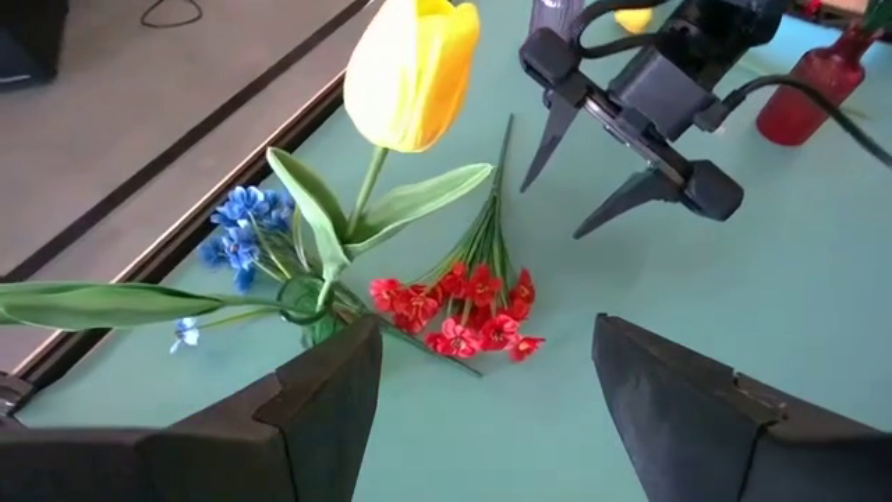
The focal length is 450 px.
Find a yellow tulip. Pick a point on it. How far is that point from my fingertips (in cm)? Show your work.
Where the fingertips would meet: at (491, 334), depth ≈ 11.0 cm
Yellow tulip: at (413, 53), depth ≈ 11.9 cm
Forward = object depth − fingertip depth = 11.9 − 11.0 = 0.9 cm
Right of the fingertips ≈ -2.0 cm
Down from the fingertips ≈ -7.2 cm
Distance = √(forward² + right² + down²) = √(0.9² + (-2.0)² + (-7.2)²) = 7.5 cm
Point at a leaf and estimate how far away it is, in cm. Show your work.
Pixel: (413, 201)
Opposite edges: (406, 185), (423, 215)
Apparent span = √((423 − 406)² + (215 − 185)²) = 34 px
True span ≈ 1.6 cm
Depth = focal length × true span / apparent span = 450 × 1.6 / 34 = 21.2 cm
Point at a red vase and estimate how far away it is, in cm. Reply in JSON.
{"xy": [828, 69], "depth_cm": 43.8}
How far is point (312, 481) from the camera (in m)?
0.066
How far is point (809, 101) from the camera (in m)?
0.463
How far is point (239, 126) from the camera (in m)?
1.695
